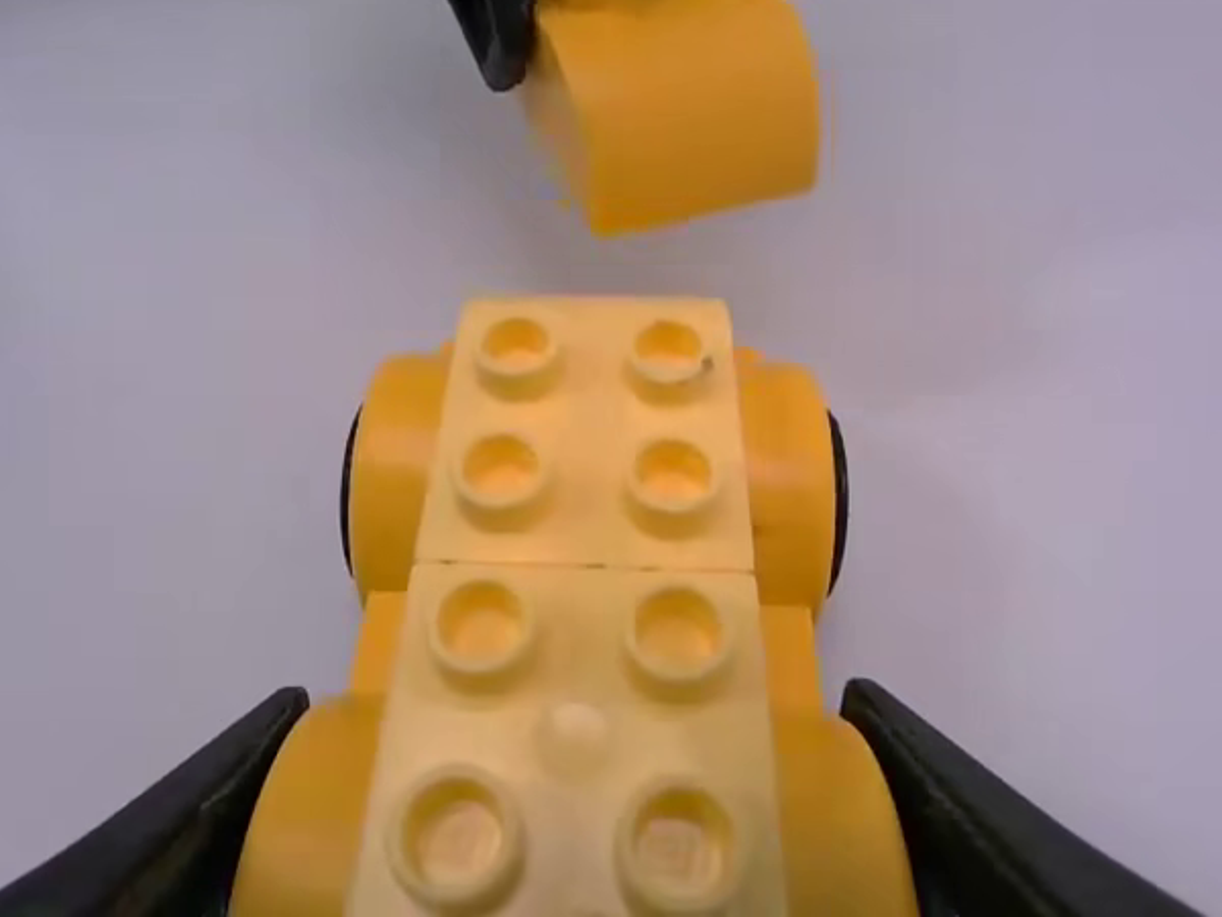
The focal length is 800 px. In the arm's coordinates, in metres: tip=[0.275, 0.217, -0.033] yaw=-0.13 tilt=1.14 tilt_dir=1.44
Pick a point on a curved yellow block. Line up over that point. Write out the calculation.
Curved yellow block: pixel (673, 92)
Spot straight below the gripper: (578, 730)
Error right in the image ≈ 0.012 m
Error up in the image ≈ 0.061 m
Image right, in the arm's axes = (cos(yaw), sin(yaw)) = (cos(-0.13), sin(-0.13)) = (0.992, -0.130)
Image up, in the arm's axes = (-sin(yaw), cos(yaw)) = (0.130, 0.992)
Move = error right × image right + error up × image up = 0.012 × (0.992, -0.130) + 0.061 × (0.130, 0.992) = (0.020, 0.059) m
Target = tip + move = (0.275, 0.217) + (0.020, 0.059) = (0.295, 0.276) m
Distance to move = √(0.020² + 0.059²) = 0.062 m
Already lined up (within 0.02 m)? 0.062 ≥ 0.02, so no
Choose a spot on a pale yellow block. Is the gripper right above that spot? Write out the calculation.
Pale yellow block: pixel (577, 748)
Spot straight below the gripper: (578, 730)
Error right in the image ≈ 0.000 m
Error up in the image ≈ -0.011 m
Image right, in the arm's axes = (cos(yaw), sin(yaw)) = (cos(-0.13), sin(-0.13)) = (0.992, -0.130)
Image up, in the arm's axes = (-sin(yaw), cos(yaw)) = (0.130, 0.992)
Move = error right × image right + error up × image up = 0.000 × (0.992, -0.130) + (-0.011) × (0.130, 0.992) = (-0.001, -0.011) m
Target = tip + move = (0.275, 0.217) + (-0.001, -0.011) = (0.274, 0.206) m
Distance to move = √((-0.001)² + (-0.011)²) = 0.011 m
Lined up (within 0.02 m)? 0.011 < 0.02, so yes
